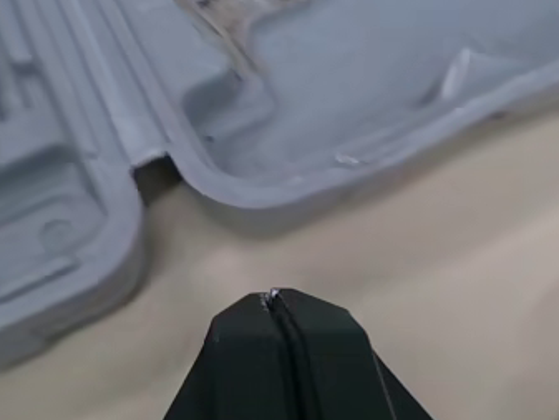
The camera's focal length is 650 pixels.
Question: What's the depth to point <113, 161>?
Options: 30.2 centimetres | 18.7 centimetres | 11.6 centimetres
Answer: 11.6 centimetres

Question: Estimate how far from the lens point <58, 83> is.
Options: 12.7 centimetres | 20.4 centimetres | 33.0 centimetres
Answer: 12.7 centimetres

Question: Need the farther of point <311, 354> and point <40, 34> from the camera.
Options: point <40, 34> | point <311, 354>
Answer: point <40, 34>

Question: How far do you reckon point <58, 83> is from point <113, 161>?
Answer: 2.4 centimetres

